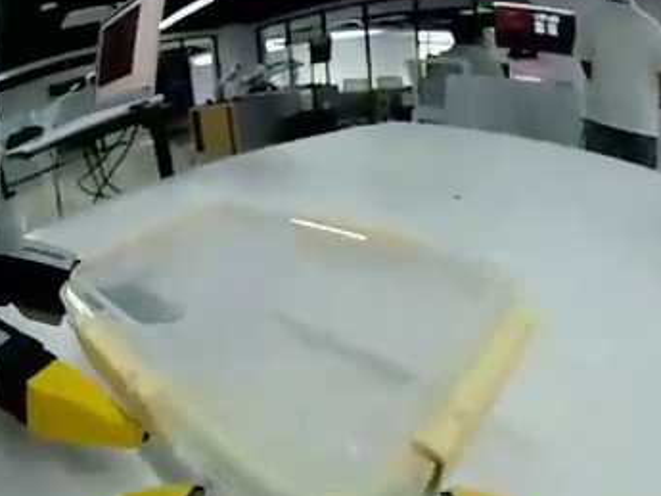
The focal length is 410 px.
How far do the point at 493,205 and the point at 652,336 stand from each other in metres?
0.244

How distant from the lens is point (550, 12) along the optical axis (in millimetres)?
2338

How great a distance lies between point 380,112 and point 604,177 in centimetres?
465.2

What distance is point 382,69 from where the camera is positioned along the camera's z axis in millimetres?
5354

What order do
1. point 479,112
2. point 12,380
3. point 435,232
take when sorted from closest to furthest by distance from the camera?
point 12,380
point 435,232
point 479,112

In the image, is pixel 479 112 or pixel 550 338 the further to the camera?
pixel 479 112

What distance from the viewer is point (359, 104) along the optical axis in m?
4.986

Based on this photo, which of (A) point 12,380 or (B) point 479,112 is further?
(B) point 479,112

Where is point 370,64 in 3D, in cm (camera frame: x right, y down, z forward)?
(57.2, -258.0, 525.6)

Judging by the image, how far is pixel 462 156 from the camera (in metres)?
0.663

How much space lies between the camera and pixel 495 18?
8.235 feet

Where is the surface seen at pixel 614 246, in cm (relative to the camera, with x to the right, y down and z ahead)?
(26.8, -1.4, 32.0)

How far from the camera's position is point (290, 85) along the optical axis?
5239 mm

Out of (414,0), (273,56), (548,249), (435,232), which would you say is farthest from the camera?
(273,56)

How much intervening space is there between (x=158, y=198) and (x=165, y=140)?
34.8cm

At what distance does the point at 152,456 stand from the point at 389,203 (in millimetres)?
343

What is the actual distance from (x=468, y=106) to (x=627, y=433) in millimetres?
1273

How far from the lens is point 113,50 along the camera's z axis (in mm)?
732

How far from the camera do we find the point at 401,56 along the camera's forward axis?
522.5cm

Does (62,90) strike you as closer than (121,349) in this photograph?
No

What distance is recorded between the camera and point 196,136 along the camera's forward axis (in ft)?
16.829

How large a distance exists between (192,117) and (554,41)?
438.9cm

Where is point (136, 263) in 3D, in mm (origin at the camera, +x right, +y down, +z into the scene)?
(-97, 5, 190)
